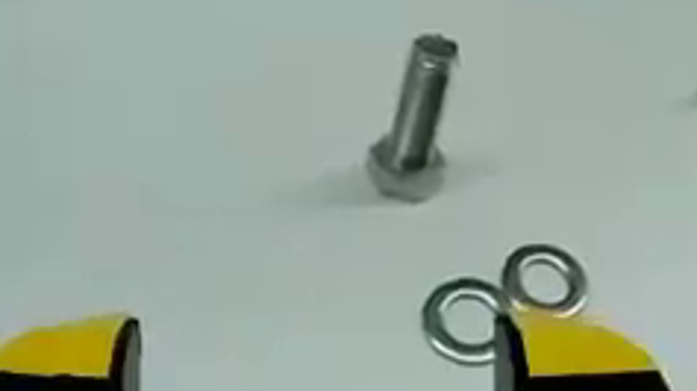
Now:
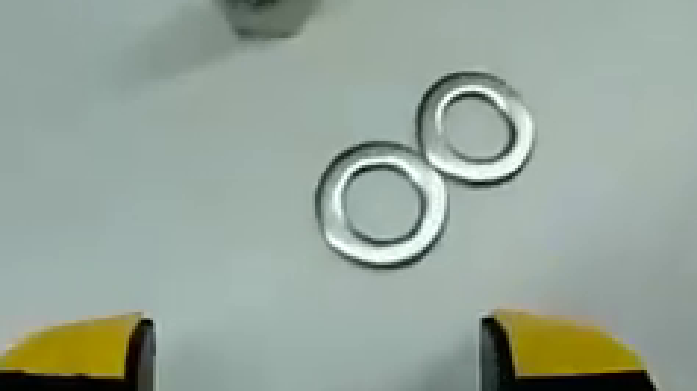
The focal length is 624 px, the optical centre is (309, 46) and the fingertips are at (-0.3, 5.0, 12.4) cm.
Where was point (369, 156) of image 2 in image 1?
[466, 289]
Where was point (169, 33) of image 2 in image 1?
[328, 184]
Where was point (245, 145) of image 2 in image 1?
[376, 268]
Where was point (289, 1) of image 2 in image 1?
[423, 176]
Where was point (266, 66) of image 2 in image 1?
[398, 219]
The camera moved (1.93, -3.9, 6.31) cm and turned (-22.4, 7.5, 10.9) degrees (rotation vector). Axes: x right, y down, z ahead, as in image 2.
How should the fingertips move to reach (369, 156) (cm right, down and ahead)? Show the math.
In image 1: (466, 289)
Lens distortion: too large to triangulate
Depth ≈ 17.5 cm
Right of the camera = (x - centre x) * depth / focal length = (369 - 309) * 17.5 / 624 = 1.7 cm
Down from the camera = (y - centre y) * depth / focal length = (156 - 46) * 17.5 / 624 = 3.1 cm
From the fingertips = (right, down, depth) - fingertips = (1.7, 3.1, 17.5) - (-0.3, 5.0, 12.4) = (2.0, -1.9, 5.1) cm
Would the fingertips close on that exact spot? no
